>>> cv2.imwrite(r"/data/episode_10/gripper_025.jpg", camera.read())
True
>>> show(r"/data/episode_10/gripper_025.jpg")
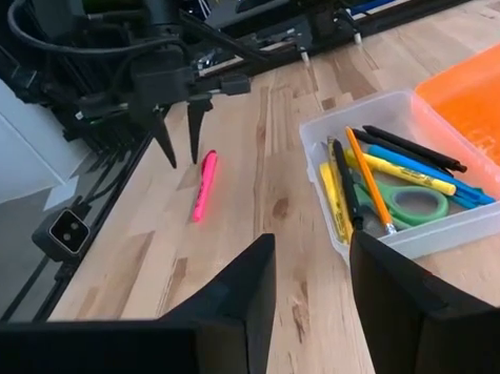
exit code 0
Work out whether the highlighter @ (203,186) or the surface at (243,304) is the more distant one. The highlighter @ (203,186)
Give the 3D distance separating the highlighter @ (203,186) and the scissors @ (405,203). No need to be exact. Approx. 25 cm
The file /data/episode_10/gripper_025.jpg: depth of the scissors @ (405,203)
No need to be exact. Approx. 28 cm
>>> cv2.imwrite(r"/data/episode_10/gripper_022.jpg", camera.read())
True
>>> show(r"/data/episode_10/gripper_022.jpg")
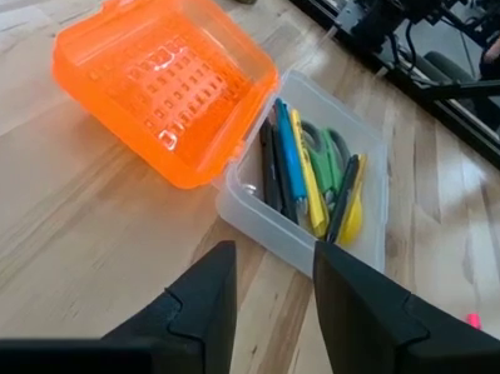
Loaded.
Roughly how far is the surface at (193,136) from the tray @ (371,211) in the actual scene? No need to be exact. Approx. 19 cm
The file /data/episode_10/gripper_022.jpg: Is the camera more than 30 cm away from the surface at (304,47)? Yes
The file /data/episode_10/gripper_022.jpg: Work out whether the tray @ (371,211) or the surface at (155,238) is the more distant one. The tray @ (371,211)
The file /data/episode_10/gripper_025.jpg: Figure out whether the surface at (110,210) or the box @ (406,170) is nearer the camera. The box @ (406,170)
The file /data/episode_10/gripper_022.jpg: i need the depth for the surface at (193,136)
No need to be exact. Approx. 33 cm
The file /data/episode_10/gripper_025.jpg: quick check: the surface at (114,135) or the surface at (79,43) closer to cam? The surface at (79,43)
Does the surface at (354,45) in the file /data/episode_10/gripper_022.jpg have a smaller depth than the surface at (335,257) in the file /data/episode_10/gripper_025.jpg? No
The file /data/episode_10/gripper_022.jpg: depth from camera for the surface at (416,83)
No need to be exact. Approx. 70 cm
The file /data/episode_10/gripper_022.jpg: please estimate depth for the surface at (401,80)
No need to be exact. Approx. 70 cm
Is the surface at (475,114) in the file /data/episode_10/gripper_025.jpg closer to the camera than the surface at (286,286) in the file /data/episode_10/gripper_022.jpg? No
